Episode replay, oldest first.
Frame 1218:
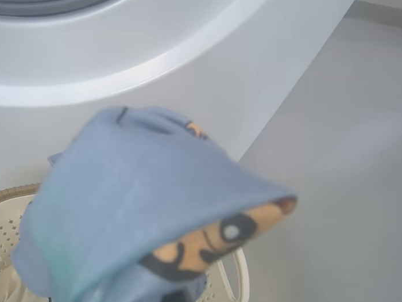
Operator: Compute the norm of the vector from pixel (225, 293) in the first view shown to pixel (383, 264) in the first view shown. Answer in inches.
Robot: 14.5 in
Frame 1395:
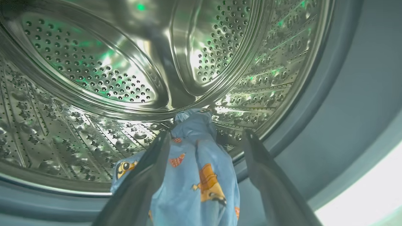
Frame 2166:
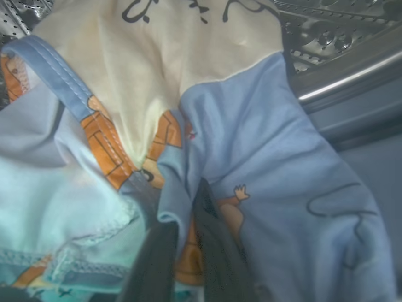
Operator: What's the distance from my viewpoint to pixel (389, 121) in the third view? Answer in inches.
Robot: 3.3 in
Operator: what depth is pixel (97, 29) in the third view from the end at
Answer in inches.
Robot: 9.1 in
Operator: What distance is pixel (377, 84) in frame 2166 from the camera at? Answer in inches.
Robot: 3.6 in
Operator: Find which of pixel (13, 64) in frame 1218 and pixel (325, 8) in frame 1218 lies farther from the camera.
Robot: pixel (325, 8) in frame 1218
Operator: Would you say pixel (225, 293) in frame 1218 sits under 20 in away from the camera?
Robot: yes
